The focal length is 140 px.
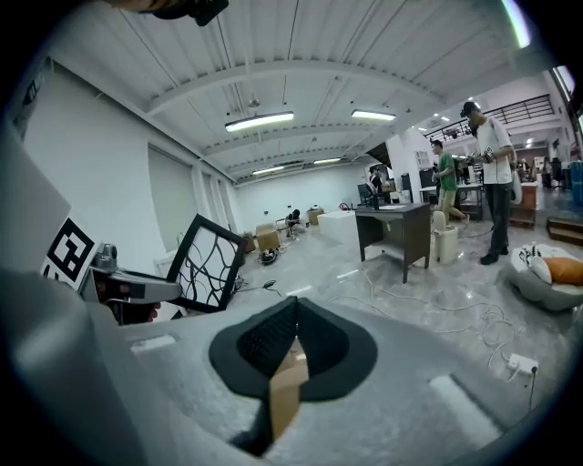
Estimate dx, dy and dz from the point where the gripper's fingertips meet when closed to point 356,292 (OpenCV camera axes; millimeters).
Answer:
(649, 631, 1178)

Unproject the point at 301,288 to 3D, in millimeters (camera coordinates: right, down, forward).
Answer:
(76, 770, 1620)

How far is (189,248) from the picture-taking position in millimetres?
196

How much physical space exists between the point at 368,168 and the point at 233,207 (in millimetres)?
5619

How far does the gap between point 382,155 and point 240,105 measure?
5.512 m

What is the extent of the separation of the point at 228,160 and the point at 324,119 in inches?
120.97

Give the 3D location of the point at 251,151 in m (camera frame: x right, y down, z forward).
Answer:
(-1.308, -2.300, 3.782)

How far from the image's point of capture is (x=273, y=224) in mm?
4259

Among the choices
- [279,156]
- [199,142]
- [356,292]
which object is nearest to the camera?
[356,292]

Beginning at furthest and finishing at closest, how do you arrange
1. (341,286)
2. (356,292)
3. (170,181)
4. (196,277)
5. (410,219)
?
(170,181)
(341,286)
(356,292)
(410,219)
(196,277)

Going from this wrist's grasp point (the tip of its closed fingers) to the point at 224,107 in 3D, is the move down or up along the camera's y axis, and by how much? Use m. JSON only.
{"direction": "up", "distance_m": 2.084}

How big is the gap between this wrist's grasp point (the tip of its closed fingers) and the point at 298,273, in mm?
2062

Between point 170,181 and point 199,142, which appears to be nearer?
point 170,181

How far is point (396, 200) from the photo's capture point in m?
3.799

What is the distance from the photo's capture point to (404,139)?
10.592 ft

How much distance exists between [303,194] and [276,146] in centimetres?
193.1

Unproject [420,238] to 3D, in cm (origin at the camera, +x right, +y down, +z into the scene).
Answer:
(128.1, 11.2, 111.8)

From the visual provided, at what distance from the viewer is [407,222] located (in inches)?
41.59

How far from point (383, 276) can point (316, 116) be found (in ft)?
11.296

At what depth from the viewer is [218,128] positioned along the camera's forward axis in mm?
2250

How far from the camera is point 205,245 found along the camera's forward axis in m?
0.213

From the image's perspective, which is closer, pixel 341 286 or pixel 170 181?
pixel 341 286

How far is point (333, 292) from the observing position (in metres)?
1.394

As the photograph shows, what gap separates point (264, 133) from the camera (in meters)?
2.963

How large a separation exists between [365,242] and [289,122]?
302.8cm

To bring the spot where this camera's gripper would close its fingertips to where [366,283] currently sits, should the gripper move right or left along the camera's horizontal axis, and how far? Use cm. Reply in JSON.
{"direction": "right", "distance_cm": 81.4}

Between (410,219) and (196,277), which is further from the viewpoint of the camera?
(410,219)
